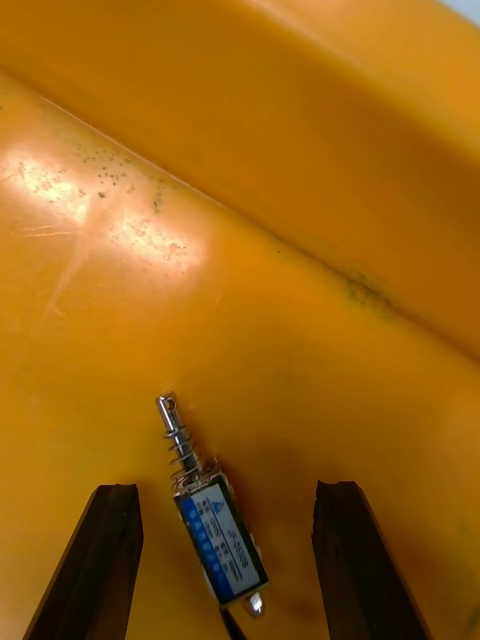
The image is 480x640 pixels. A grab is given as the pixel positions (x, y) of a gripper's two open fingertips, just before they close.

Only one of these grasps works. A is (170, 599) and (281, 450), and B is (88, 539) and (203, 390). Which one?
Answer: A

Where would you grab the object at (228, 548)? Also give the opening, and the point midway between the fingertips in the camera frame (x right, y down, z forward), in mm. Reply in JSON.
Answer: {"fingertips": [[147, 527], [272, 468]], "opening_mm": 38, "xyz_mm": [-5, 52, 108]}

